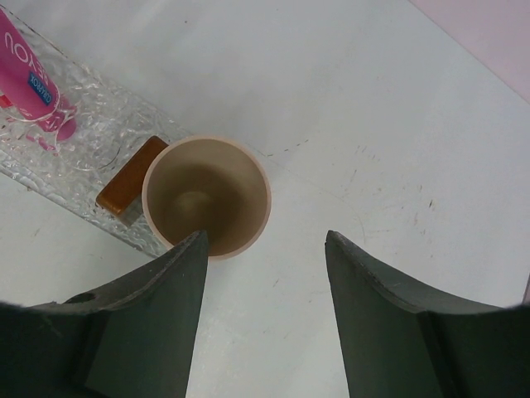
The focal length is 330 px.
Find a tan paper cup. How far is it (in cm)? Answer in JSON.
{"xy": [204, 182], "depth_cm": 28.2}
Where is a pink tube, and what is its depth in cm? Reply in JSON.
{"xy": [26, 83], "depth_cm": 19.0}
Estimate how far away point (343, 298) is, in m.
0.114
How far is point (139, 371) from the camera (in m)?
0.072
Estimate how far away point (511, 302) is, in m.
0.401
